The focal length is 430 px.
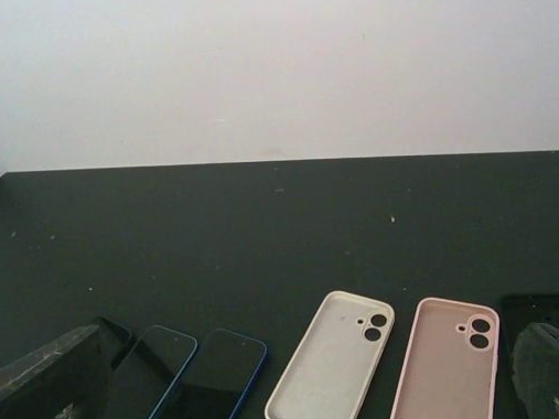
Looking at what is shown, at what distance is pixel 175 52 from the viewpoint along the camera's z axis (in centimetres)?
61.7

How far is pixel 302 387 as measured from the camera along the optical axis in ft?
1.298

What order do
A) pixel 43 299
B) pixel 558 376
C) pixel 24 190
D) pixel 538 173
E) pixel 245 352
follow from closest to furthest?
pixel 558 376
pixel 245 352
pixel 538 173
pixel 43 299
pixel 24 190

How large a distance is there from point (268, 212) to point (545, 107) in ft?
1.267

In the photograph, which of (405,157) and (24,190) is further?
(24,190)

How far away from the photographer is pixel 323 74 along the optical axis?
22.82 inches

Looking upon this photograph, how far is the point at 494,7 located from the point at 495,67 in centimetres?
7.3

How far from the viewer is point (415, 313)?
42.6 centimetres

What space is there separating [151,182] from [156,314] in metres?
0.293

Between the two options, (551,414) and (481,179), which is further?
(481,179)

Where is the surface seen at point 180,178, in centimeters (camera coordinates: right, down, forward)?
(-16.5, -5.3, 72.7)

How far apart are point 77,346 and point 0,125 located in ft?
2.915

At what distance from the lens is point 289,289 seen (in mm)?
489

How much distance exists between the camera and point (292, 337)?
0.441 m

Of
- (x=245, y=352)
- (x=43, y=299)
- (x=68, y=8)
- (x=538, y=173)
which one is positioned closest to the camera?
(x=245, y=352)

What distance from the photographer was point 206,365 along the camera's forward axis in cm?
43.1

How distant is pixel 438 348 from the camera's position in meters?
0.389

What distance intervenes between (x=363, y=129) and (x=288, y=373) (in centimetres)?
36.1

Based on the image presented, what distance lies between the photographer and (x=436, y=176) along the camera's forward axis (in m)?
0.577

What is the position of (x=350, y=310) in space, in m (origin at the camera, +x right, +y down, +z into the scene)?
(0.073, 0.103, 0.442)

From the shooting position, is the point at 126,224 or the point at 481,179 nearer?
the point at 481,179

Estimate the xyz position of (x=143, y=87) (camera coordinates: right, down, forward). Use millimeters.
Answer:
(-209, -189, 672)

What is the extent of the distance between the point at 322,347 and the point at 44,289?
1.292ft
